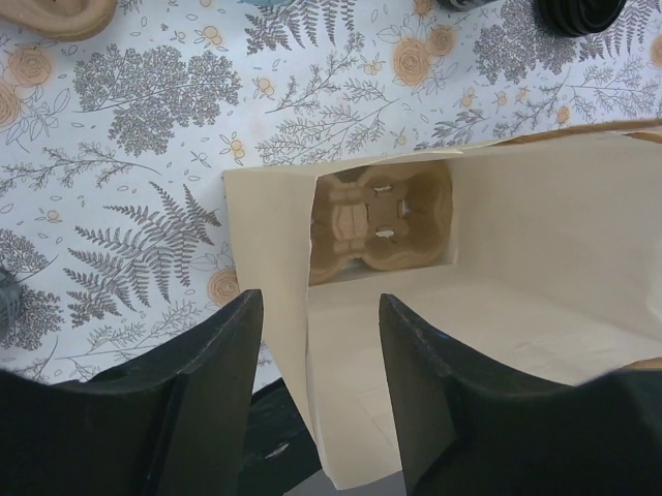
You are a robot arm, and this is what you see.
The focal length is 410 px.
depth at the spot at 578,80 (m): 0.48
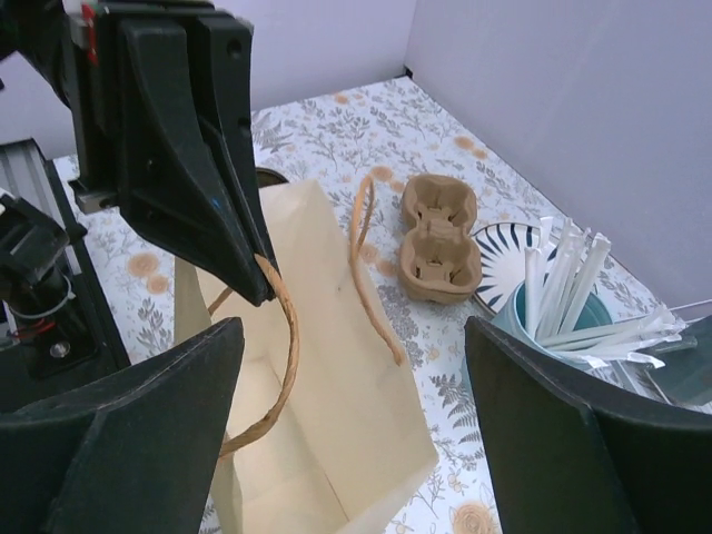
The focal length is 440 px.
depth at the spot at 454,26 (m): 0.84
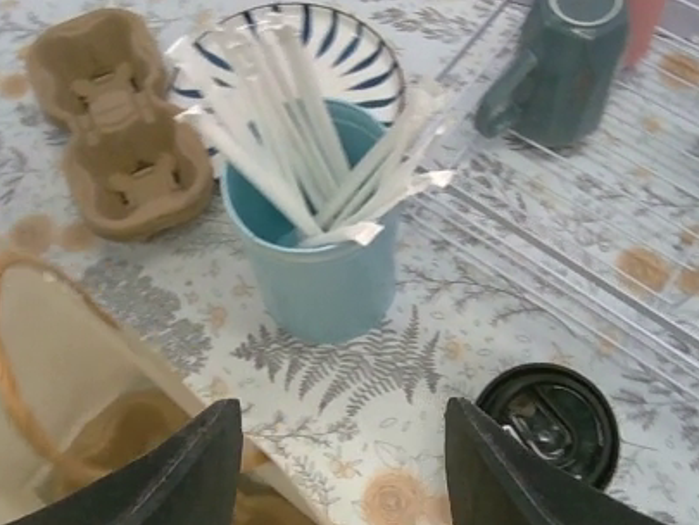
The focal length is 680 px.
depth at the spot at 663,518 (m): 0.45
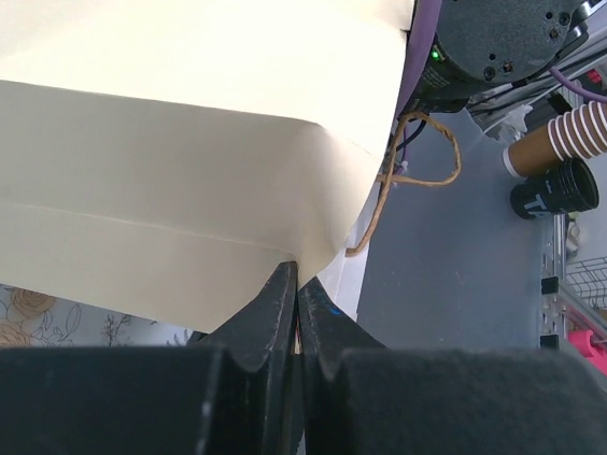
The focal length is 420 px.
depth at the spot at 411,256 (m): 0.54
